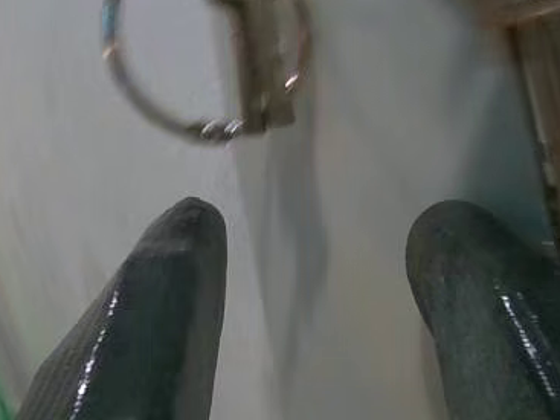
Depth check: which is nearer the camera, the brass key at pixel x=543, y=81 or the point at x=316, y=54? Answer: The brass key at pixel x=543, y=81 is closer to the camera.
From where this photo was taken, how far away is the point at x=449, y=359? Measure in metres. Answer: Somewhere near 0.091 m.
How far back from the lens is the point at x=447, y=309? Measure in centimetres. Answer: That's 9.1 cm.
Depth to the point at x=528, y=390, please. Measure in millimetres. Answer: It's 68 mm away.
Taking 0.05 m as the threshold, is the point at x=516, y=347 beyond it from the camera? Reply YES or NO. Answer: YES
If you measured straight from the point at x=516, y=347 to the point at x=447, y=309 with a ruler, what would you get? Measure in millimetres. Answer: My estimate is 20 mm.
